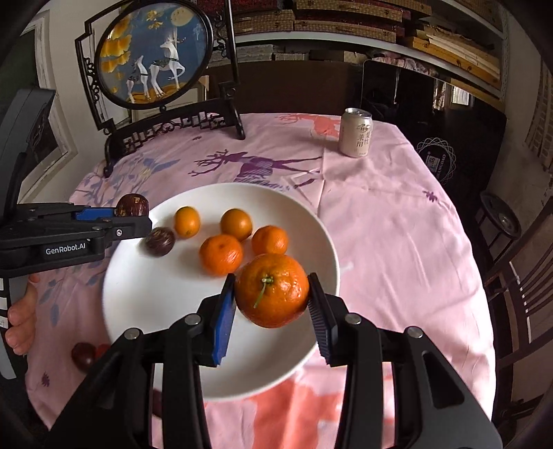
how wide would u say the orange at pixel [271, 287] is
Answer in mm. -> About 37 mm.
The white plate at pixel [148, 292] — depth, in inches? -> The depth is 8.0 in.
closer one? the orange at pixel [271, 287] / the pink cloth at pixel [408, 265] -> The orange is closer to the camera.
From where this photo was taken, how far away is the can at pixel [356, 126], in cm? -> Depth: 34.0 cm.
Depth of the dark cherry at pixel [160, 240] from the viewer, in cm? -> That's 22.7 cm.
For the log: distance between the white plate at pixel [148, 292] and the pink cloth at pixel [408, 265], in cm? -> Looks like 30.1 cm.
